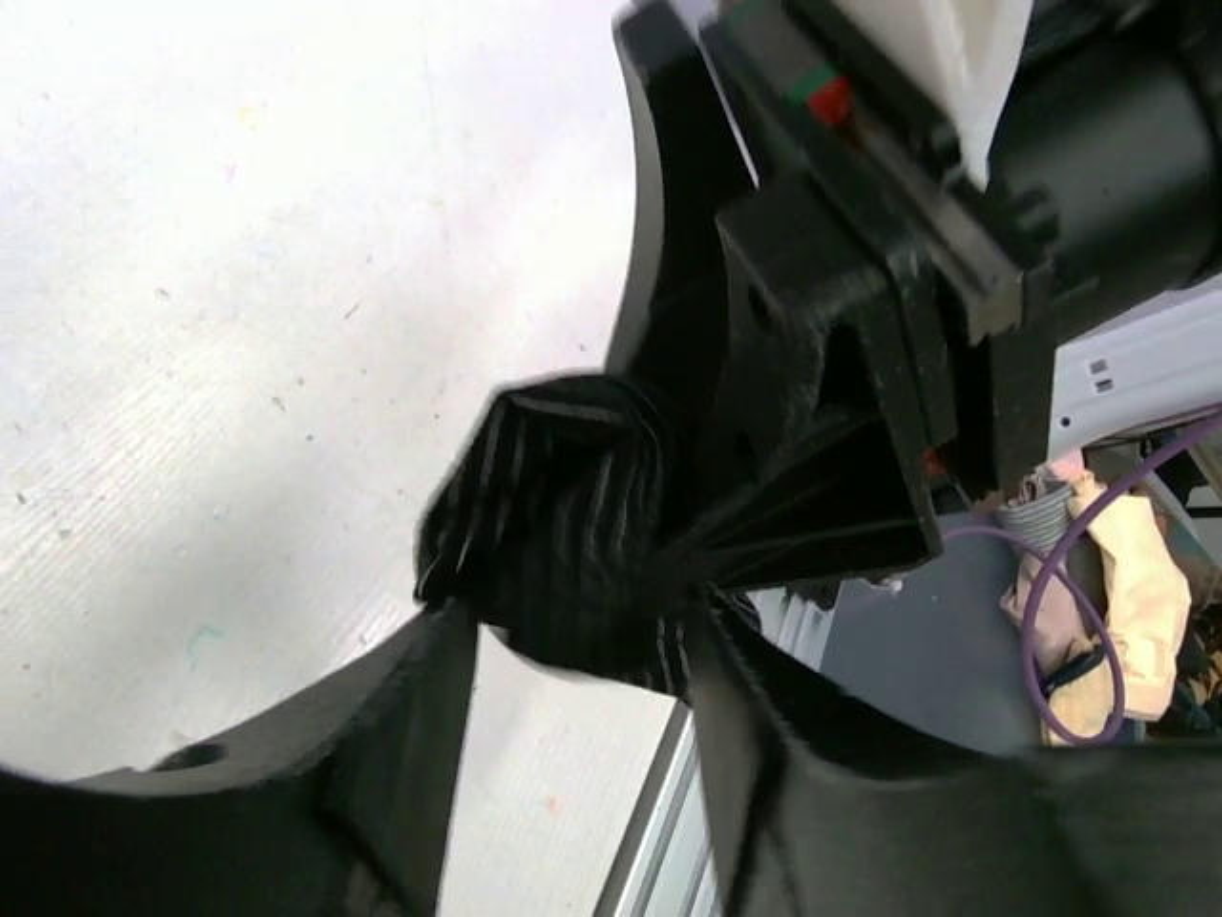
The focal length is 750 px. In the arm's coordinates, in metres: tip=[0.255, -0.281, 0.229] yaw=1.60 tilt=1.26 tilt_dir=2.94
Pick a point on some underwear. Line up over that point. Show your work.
Underwear: at (564, 554)
Spot straight below the gripper: (582, 587)
Error right in the image ≈ -0.010 m
Error up in the image ≈ 0.003 m
Image right, in the arm's axes = (cos(yaw), sin(yaw)) = (cos(1.60), sin(1.60)) = (-0.029, 1.000)
Image up, in the arm's axes = (-sin(yaw), cos(yaw)) = (-1.000, -0.029)
Move = error right × image right + error up × image up = -0.010 × (-0.029, 1.000) + 0.003 × (-1.000, -0.029) = (-0.003, -0.010) m
Target = tip + move = (0.255, -0.281) + (-0.003, -0.010) = (0.252, -0.291) m
Distance to move = √((-0.003)² + (-0.010)²) = 0.010 m
Lined up before moving (within 0.02 m)? 0.010 < 0.02, so yes
